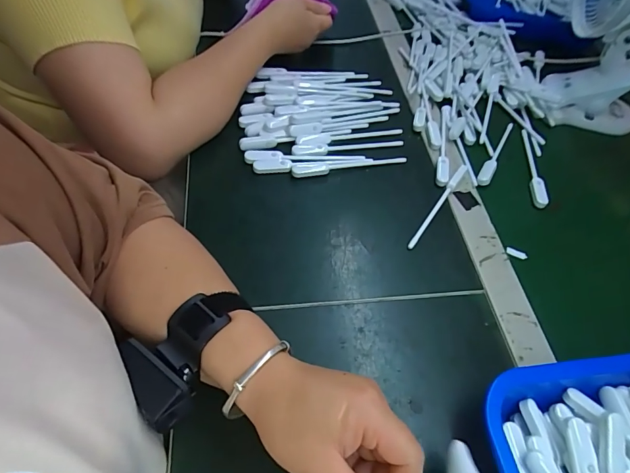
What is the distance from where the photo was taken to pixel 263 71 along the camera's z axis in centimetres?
55.5

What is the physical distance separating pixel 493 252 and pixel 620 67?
0.35 metres

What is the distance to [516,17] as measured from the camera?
667mm

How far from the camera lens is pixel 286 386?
233 millimetres

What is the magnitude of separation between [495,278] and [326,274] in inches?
6.85

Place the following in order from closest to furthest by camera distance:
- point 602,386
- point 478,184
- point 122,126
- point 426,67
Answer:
point 602,386 → point 122,126 → point 478,184 → point 426,67

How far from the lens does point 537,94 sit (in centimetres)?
56.6

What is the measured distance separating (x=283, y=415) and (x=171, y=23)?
490 mm

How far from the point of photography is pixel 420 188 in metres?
0.47

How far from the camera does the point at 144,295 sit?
284 millimetres

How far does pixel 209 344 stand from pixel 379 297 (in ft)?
0.58

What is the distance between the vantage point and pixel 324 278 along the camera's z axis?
1.252ft

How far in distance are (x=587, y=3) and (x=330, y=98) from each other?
0.37 meters

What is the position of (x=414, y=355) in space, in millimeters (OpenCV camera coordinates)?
(88, 105, 342)

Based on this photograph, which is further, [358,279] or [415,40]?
[415,40]

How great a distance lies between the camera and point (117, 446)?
0.22 metres

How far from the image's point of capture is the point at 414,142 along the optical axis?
51.9 centimetres

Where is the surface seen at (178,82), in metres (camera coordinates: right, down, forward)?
(-0.147, -0.164, 0.429)

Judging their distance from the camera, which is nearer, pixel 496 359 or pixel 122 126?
pixel 496 359

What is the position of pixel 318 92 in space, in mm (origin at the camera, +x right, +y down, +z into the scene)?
(5, -191, 536)

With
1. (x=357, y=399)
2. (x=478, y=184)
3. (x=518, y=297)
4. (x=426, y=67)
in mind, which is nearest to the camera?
(x=357, y=399)

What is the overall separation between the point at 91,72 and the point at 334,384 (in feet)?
1.22
